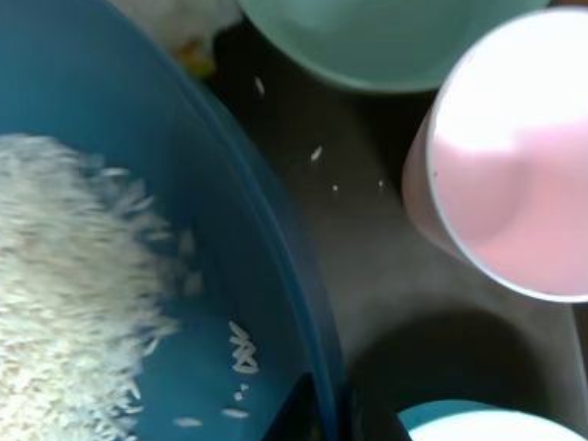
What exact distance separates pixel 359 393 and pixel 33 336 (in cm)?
10.5

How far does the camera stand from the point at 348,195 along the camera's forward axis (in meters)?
0.209

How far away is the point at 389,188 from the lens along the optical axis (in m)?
0.209

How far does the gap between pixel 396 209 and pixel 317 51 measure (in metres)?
0.073

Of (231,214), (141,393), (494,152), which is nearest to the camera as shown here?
(231,214)

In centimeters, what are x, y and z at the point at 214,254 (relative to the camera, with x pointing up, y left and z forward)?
(-0.8, 1.9, 12.5)

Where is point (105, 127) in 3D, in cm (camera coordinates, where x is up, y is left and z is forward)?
(2.4, 4.7, 13.1)

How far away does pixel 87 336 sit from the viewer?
0.144 m

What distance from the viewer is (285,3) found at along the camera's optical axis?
8.26 inches

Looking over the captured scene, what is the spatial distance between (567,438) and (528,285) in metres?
0.078

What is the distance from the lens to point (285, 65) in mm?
210

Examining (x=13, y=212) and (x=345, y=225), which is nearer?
(x=13, y=212)

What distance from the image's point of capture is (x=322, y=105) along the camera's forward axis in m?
0.209

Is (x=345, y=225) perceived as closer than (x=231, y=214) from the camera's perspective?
No

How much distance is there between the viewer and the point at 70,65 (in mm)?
124

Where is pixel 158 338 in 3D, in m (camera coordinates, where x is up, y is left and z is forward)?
(-0.031, 0.036, 0.137)

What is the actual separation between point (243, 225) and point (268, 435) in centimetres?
5.5

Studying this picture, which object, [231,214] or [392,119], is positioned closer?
[231,214]

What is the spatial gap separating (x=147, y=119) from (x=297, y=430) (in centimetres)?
8.3

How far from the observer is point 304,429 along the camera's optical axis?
7.0 cm

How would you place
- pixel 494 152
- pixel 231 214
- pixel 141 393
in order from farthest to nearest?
pixel 494 152
pixel 141 393
pixel 231 214

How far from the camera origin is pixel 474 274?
20.8cm
